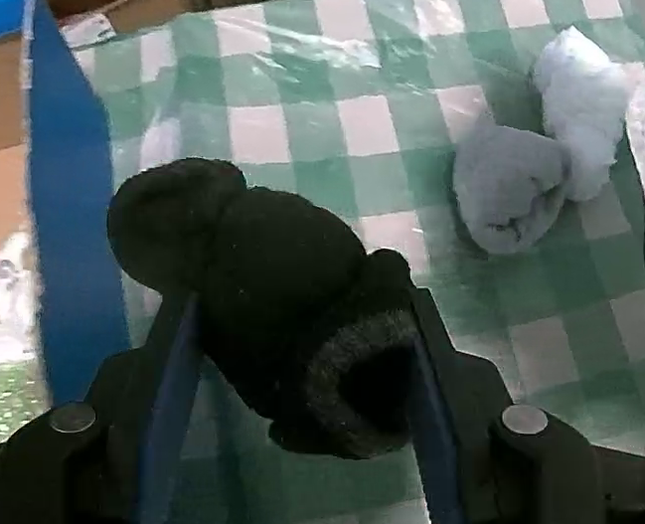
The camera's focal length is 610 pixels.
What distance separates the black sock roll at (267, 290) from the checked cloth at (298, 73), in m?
0.241 m

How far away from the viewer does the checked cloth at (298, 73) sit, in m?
0.324 m

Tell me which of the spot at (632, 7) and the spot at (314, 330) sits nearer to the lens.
The spot at (314, 330)

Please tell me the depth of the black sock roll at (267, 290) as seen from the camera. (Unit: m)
0.109 m

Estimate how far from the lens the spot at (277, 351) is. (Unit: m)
0.106 m

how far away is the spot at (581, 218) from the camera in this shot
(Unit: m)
0.310 m

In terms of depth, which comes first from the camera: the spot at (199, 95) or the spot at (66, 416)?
The spot at (66, 416)

